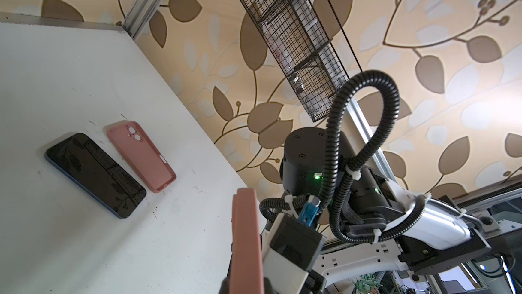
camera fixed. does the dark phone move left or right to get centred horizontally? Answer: Right
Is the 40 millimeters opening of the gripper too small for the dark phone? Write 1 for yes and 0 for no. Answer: 1
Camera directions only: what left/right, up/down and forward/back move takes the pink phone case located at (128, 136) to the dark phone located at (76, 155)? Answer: Left: 27 millimeters; down: 46 millimeters; back: 97 millimeters
